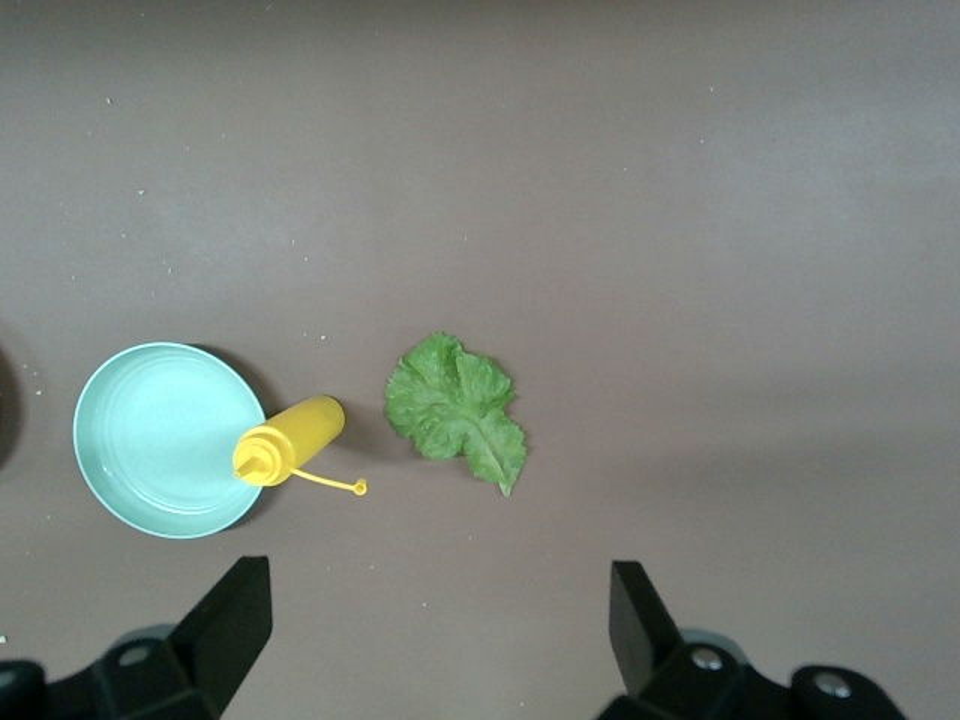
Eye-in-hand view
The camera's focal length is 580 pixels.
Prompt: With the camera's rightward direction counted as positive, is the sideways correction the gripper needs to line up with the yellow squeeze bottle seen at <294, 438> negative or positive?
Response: Negative

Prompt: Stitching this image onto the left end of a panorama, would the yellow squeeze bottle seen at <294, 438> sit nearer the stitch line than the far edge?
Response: No

